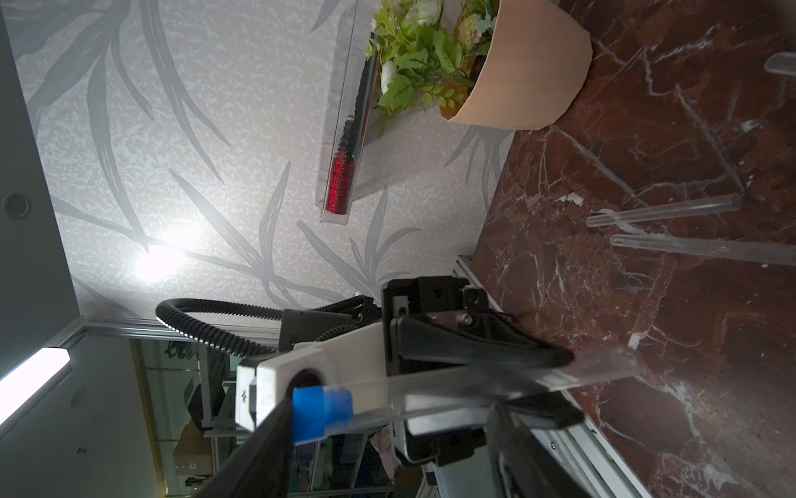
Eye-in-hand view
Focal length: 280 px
[INFO] measured fingertip distance to the bare tube at column 651, row 213 (millimeters): 402
